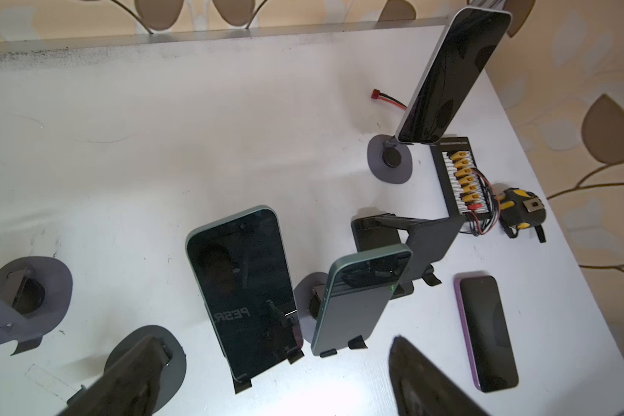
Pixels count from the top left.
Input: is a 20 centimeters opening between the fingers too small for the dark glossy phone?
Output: No.
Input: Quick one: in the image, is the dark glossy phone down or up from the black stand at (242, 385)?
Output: Up.
